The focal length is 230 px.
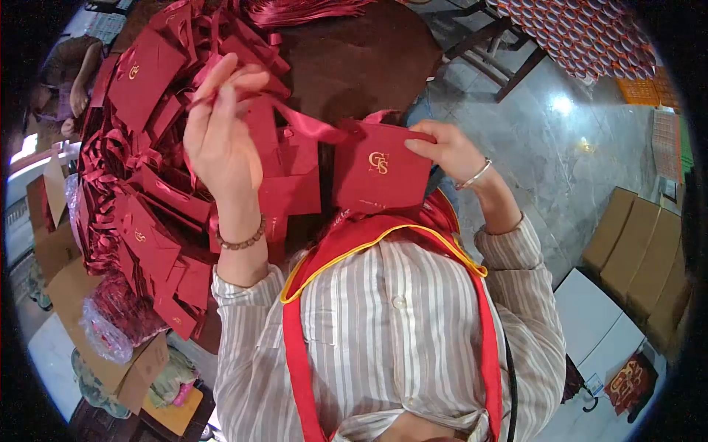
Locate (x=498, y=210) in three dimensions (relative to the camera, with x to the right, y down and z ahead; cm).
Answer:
(18.5, -1.8, 24.9)

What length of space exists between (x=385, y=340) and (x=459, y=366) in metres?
0.066

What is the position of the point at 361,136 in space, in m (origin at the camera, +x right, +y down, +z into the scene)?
(0.010, -0.119, 0.292)

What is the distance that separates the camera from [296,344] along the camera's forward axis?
165mm

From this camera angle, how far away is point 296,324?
0.176 m

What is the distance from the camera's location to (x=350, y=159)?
1.026ft

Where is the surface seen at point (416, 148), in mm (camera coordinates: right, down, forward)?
(77, -94, 263)

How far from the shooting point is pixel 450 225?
0.411 metres

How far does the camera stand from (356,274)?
0.612 ft

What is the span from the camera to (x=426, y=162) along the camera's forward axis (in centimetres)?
28.0

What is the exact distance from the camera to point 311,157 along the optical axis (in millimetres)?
320

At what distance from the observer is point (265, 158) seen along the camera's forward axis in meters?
0.320

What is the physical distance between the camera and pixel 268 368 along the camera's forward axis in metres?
0.168

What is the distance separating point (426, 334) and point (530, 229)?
0.724ft
